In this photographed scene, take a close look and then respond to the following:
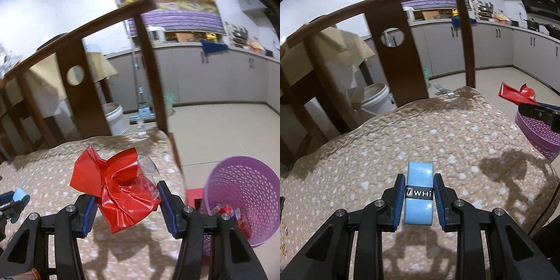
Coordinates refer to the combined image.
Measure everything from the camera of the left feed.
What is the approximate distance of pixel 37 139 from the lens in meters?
0.980

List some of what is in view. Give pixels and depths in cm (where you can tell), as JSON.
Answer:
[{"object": "crumpled red wrapper", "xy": [122, 194], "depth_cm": 9.4}, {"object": "floor", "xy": [227, 129], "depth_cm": 98.2}, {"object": "purple basket", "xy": [260, 172]}]

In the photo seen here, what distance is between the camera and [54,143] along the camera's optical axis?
14.69 inches

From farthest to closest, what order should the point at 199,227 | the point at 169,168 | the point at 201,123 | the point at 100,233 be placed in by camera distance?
the point at 201,123
the point at 169,168
the point at 100,233
the point at 199,227

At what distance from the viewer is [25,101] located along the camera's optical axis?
0.885 feet

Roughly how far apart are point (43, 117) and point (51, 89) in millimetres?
90

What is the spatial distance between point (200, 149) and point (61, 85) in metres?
0.894

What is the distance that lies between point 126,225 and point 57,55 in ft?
1.253

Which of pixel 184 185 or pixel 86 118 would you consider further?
pixel 86 118

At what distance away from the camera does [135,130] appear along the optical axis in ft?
4.030

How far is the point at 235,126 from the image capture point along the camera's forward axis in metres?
0.992

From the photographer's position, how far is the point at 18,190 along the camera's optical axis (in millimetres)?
129

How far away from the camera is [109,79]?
1.008 metres

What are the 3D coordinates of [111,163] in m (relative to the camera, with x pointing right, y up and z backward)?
(-0.024, -0.020, -0.110)

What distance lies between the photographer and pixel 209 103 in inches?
56.39

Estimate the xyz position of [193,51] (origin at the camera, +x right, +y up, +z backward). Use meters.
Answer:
(0.585, 0.949, -1.091)

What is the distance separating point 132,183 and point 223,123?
49.95 inches

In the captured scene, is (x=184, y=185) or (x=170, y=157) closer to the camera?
(x=184, y=185)
